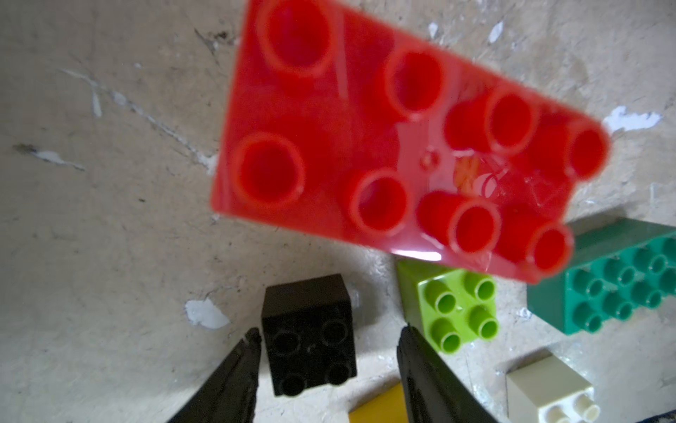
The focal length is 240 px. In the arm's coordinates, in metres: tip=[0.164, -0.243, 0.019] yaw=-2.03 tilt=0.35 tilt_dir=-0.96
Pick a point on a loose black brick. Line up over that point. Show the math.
Loose black brick: at (308, 336)
Spot straight below the gripper: (335, 341)
Offset right in the picture ~ -0.011 m
Offset up in the picture ~ 0.011 m
Picture right, in the arm's axes = (cos(yaw), sin(yaw)) = (cos(-2.03), sin(-2.03)) = (-0.443, -0.896)
Picture up, in the arm's axes = (-sin(yaw), cos(yaw)) = (0.896, -0.443)
Move = offset right * picture right + offset up * picture up = -0.011 * (-0.443, -0.896) + 0.011 * (0.896, -0.443) = (0.015, 0.005) m
Goal = tip + move = (0.164, -0.243) + (0.015, 0.005) = (0.179, -0.238) m
Distance to move = sqrt(0.015**2 + 0.005**2) = 0.016 m
Lined up to begin with (within 0.02 m)? 0.016 < 0.02, so yes
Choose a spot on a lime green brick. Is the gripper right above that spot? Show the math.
Lime green brick: at (453, 307)
Spot straight below the gripper: (335, 341)
Offset right in the picture ~ 0.043 m
Offset up in the picture ~ 0.016 m
Picture right, in the arm's axes = (cos(yaw), sin(yaw)) = (cos(-2.03), sin(-2.03)) = (-0.443, -0.896)
Picture up, in the arm's axes = (-sin(yaw), cos(yaw)) = (0.896, -0.443)
Move = offset right * picture right + offset up * picture up = 0.043 * (-0.443, -0.896) + 0.016 * (0.896, -0.443) = (-0.005, -0.046) m
Goal = tip + move = (0.164, -0.243) + (-0.005, -0.046) = (0.159, -0.289) m
Distance to move = sqrt((-0.005)**2 + (-0.046)**2) = 0.046 m
Lined up (within 0.02 m)? 0.046 >= 0.02, so no
